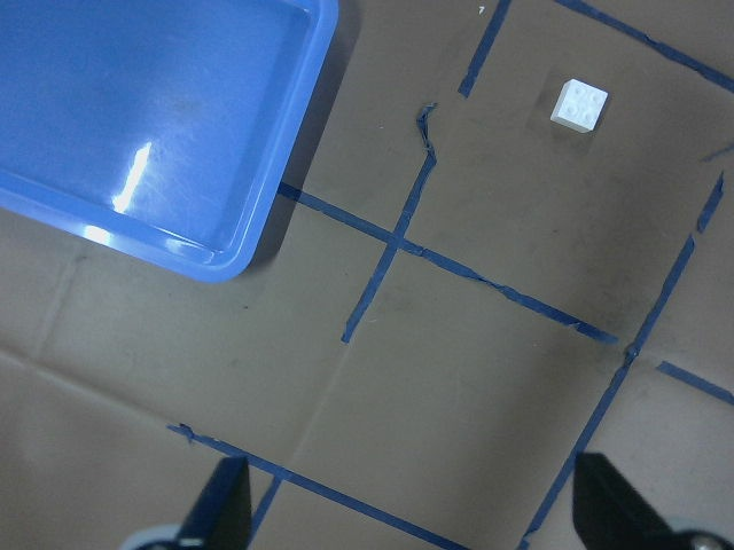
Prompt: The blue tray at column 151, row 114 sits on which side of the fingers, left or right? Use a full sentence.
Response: The lateral correction needed for the blue tray at column 151, row 114 is to the left.

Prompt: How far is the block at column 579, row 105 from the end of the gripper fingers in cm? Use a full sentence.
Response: From the fingertips, the distance to the block at column 579, row 105 comes to 37 centimeters.

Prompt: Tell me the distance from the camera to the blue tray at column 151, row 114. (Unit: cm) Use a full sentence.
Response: Measured from the camera, the blue tray at column 151, row 114 is 45 centimeters away.

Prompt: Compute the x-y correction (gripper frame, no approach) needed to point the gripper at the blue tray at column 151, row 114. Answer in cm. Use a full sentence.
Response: To center the blue tray at column 151, row 114 on the tool axis, the gripper moves 20 centimeters to the left and 17 centimeters up.

